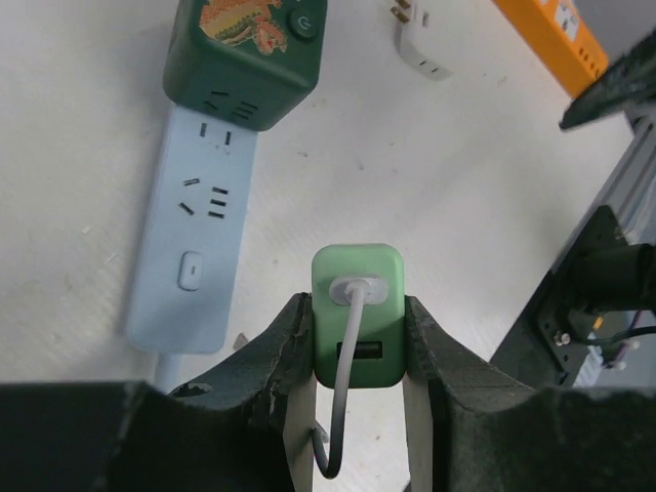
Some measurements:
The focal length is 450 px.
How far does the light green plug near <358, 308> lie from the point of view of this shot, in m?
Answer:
0.121 metres
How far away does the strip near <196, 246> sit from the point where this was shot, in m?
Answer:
0.221 metres
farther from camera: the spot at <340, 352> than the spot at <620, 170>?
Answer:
No
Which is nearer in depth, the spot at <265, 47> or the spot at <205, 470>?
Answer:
The spot at <205, 470>
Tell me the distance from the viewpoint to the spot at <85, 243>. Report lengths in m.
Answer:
0.212 metres
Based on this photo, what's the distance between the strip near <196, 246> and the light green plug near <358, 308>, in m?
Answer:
0.124 metres
